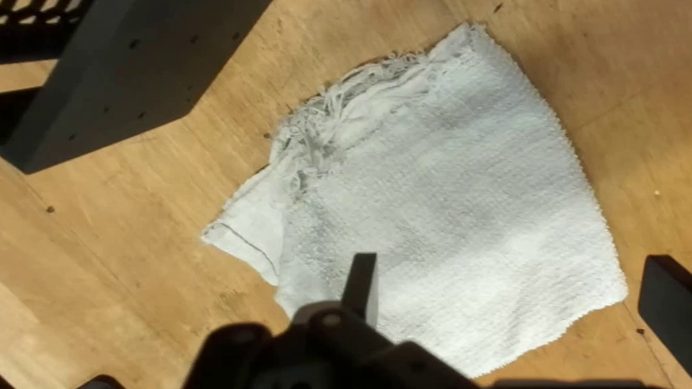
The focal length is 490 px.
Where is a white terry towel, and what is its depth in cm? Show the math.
Position in the image: (423, 174)
Opposite edges: (282, 306), (566, 138)
Apparent size = √((566 − 282)² + (306 − 138)²) = 330 px
Real size ≈ 21.4 cm
Distance from the camera = focal length × real size / apparent size = 490 × 21.4 / 330 = 31.8 cm
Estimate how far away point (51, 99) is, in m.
0.181
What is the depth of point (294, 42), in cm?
30.1
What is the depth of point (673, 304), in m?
0.140
